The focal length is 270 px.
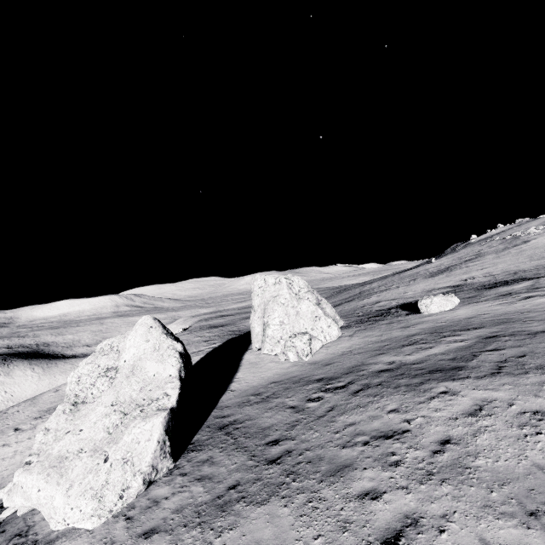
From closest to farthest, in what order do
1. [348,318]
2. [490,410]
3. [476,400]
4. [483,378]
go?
[490,410] < [476,400] < [483,378] < [348,318]

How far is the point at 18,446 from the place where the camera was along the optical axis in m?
21.1

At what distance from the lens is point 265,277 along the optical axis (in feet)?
73.1

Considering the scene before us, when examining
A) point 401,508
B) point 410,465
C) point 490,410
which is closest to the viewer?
point 401,508

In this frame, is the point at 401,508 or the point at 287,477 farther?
the point at 287,477

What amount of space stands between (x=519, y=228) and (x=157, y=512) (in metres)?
69.7

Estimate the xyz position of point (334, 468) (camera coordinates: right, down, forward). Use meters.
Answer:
(1.64, 5.21, 7.23)

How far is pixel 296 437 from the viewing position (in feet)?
30.6

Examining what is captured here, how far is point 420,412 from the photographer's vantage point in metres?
8.09

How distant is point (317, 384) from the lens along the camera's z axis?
507 inches

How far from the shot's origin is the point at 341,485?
21.6ft

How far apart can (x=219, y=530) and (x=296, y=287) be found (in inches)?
585

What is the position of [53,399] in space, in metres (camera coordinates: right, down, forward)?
(-24.62, 14.29, 30.59)

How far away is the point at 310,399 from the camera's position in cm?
1165

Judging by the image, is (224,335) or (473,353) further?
(224,335)

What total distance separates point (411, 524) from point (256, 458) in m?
5.04

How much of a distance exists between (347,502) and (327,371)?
26.9ft

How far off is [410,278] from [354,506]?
137ft

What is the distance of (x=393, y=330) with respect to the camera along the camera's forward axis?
17.5 m

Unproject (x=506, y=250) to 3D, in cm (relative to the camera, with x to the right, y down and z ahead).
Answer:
(3490, -324, 4069)

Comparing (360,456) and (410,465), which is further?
(360,456)

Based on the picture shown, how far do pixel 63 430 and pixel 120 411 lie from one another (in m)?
2.05

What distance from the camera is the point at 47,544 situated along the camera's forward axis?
825cm
